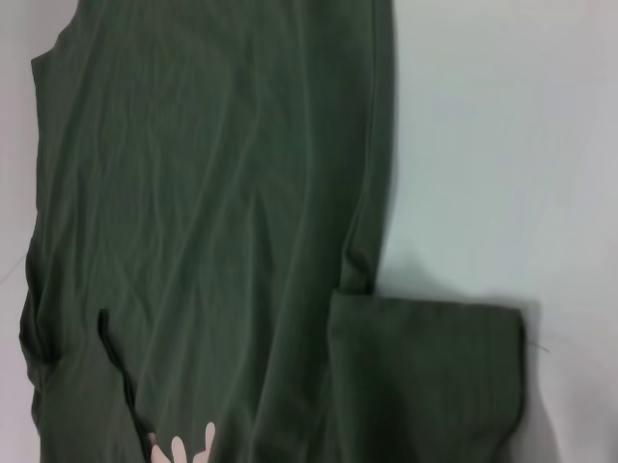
Question: Using depth, how far is the spot at pixel <353, 449> from the spot at pixel <190, 200>?
Answer: 223 millimetres

Question: For this image, is the spot at pixel <190, 200> less than 170 millimetres away from the camera?
Answer: no

Question: Please identify which of the spot at pixel <171, 297> and the spot at pixel <269, 430> is nearest the camera.
Answer: the spot at pixel <269, 430>

Question: Calculate the distance from the spot at pixel <551, 435> to the spot at pixel <465, 131>.
Answer: 124 millimetres

Question: How far off is the spot at pixel <171, 297> from the spot at pixel <269, 430>?
Answer: 154 millimetres

Question: Say the depth of the spot at pixel <42, 392>.
Answer: 519 millimetres

